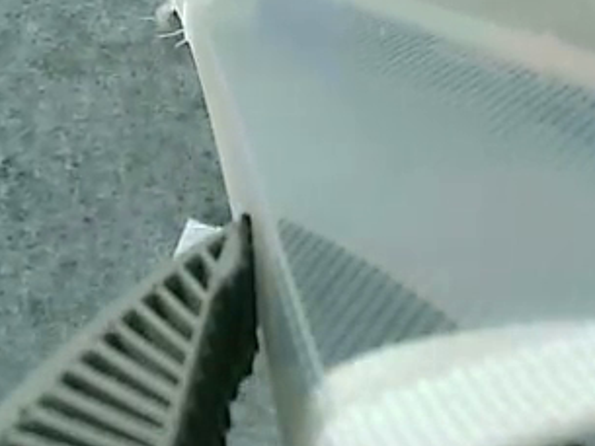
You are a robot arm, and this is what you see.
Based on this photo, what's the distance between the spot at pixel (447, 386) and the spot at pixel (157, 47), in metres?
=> About 0.183 metres.
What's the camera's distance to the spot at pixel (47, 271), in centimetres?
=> About 24.6 centimetres.
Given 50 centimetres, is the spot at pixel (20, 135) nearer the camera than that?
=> Yep.
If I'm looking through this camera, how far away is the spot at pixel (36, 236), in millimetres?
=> Approximately 247 millimetres.
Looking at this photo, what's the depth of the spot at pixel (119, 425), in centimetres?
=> 9.4 centimetres, roughly.
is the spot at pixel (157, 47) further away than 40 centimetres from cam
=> Nope.
